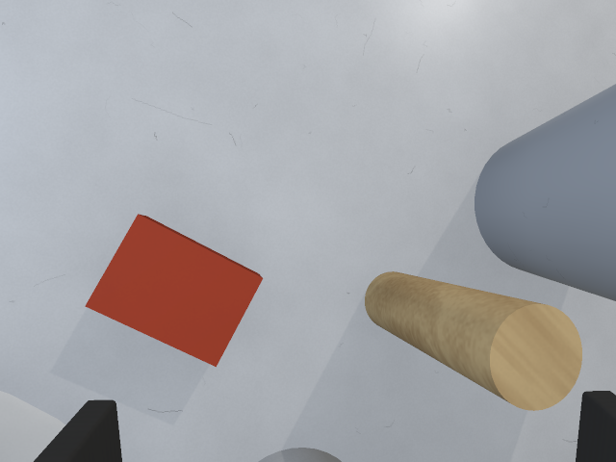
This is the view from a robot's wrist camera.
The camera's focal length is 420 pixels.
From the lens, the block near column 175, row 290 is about 0.144 metres away.
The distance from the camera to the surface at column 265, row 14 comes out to 0.168 metres.
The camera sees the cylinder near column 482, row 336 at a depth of 0.098 metres.
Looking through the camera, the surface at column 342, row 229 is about 0.174 metres away.
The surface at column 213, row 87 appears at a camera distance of 0.164 metres.
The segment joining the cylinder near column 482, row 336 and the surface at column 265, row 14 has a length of 0.143 metres.
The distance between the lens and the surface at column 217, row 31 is 0.165 metres.
